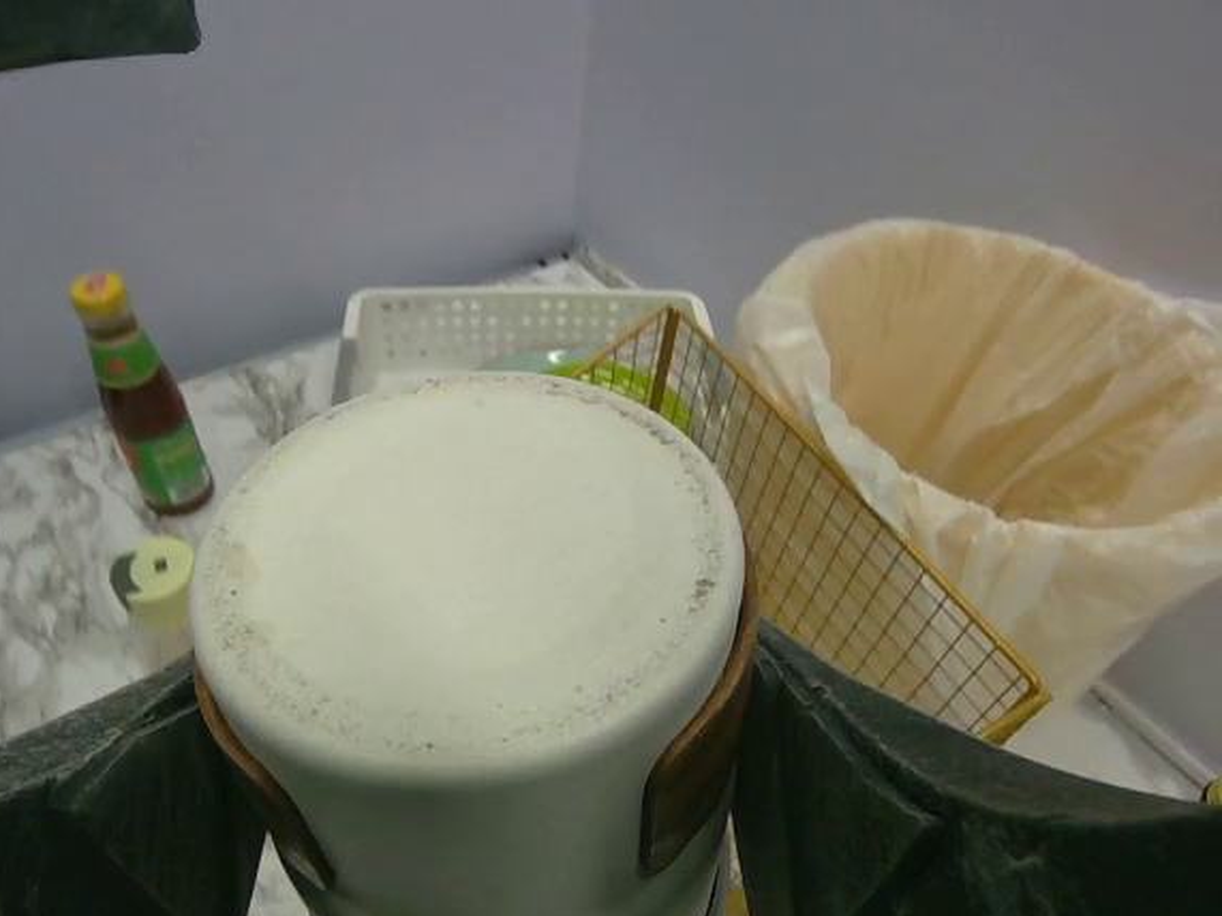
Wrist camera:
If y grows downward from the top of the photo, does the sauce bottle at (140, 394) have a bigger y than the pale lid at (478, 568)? no
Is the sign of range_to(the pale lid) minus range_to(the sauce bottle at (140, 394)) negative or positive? negative
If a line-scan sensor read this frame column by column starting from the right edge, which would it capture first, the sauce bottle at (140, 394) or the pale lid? the pale lid
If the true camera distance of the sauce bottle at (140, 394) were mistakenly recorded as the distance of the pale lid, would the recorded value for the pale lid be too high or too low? too high
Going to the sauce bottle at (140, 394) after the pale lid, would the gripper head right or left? left
